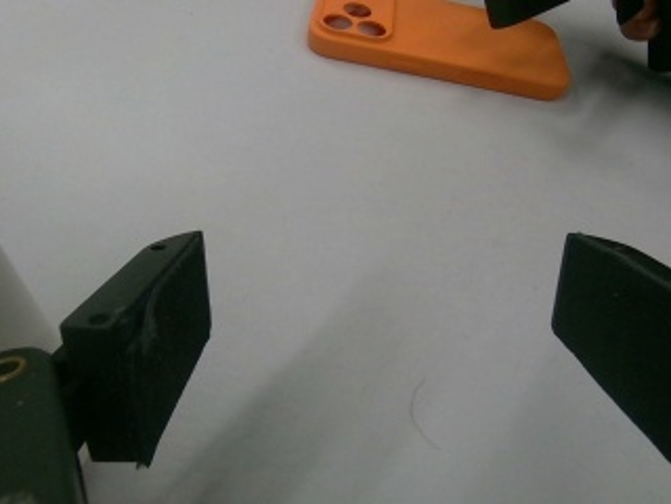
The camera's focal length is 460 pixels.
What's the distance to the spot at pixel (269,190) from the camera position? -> 18.8 cm
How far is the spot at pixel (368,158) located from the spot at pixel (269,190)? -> 5.0 cm
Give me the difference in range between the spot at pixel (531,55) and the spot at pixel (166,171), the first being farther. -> 8.0 cm
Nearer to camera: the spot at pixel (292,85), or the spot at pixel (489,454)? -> The spot at pixel (489,454)
